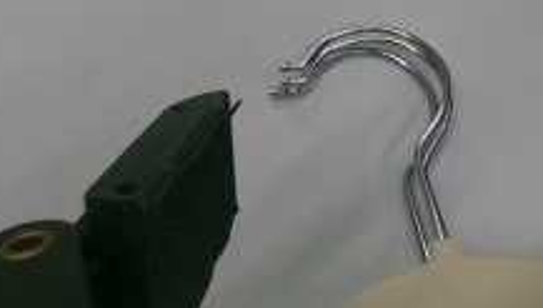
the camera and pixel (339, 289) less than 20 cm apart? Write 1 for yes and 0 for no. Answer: 1
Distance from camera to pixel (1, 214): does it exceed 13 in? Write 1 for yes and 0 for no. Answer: 0
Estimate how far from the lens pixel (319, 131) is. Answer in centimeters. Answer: Maybe 16.9 cm.
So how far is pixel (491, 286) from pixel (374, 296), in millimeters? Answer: roughly 32 mm
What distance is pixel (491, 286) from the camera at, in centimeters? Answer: About 14.4 cm from the camera.
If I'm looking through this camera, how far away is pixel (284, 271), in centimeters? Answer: About 15.1 cm from the camera.
